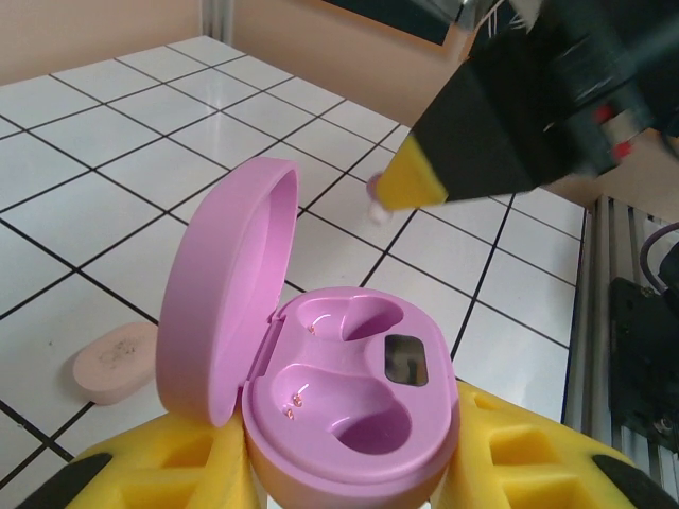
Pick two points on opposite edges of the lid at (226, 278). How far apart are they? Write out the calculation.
Real span ≈ 4.7 cm
Edges: (184, 415), (264, 158)
Span in pixels = √((264 - 184)² + (415 - 158)²) = 269 px
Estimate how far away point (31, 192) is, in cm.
39.0
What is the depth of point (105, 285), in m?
0.34
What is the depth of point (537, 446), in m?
0.07
